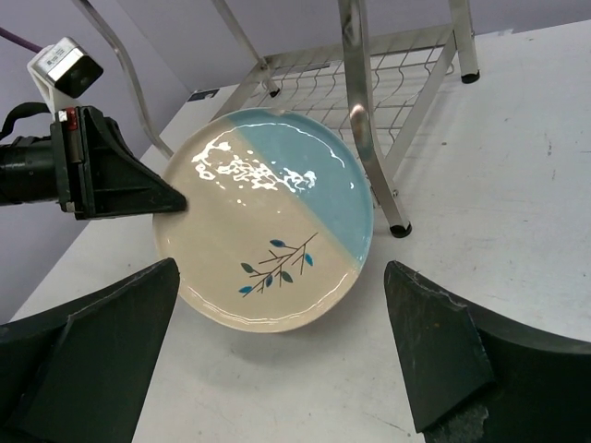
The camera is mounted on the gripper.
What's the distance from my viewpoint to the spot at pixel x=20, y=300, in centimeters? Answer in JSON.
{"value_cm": 76.1}
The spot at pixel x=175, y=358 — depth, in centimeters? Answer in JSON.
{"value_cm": 45.0}
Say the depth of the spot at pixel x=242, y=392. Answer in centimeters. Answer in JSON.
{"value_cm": 37.9}
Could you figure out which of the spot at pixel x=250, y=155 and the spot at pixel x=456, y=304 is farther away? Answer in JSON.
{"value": "spot at pixel x=250, y=155"}
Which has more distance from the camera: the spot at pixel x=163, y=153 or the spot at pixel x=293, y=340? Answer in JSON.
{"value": "spot at pixel x=163, y=153"}
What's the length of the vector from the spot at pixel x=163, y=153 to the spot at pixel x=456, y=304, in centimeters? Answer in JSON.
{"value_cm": 56.3}
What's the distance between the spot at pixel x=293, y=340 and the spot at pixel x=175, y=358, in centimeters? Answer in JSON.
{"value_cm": 16.6}
